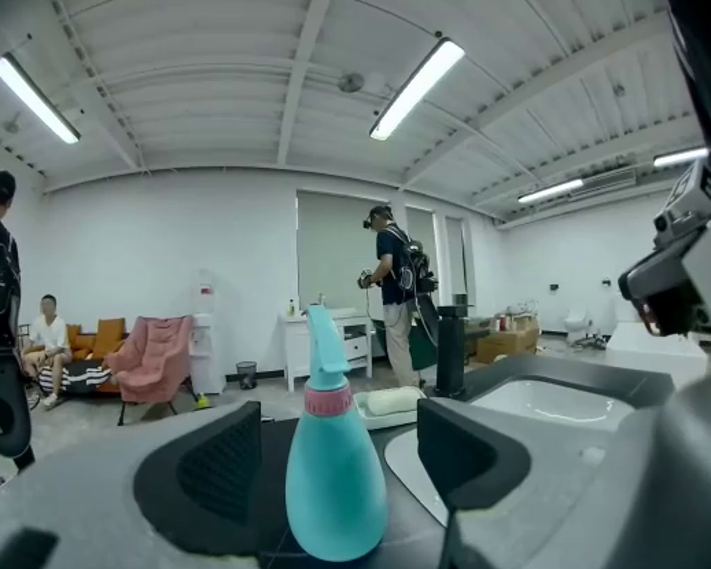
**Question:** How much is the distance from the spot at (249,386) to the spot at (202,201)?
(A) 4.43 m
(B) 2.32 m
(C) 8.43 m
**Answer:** B

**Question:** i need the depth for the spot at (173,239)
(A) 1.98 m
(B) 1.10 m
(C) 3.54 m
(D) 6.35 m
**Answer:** A

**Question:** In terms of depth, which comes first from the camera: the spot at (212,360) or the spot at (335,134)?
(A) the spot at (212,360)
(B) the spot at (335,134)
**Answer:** A

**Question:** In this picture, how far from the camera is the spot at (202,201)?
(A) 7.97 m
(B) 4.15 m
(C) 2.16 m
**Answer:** C

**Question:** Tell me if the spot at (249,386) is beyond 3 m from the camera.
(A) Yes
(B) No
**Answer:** B

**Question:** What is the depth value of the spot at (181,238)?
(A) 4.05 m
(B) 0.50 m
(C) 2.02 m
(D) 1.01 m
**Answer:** C

